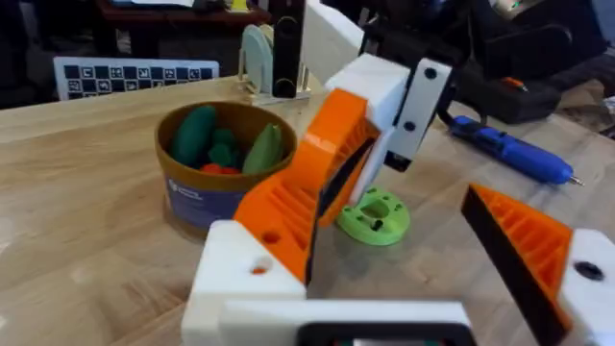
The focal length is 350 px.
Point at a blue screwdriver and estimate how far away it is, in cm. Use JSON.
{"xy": [510, 153], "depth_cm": 57.6}
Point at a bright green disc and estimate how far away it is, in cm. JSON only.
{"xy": [373, 216], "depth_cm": 41.7}
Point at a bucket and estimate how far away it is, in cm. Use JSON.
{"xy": [192, 196], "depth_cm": 30.7}
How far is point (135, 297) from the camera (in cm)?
29.4
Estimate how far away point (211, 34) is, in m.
1.533
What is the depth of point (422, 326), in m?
0.076
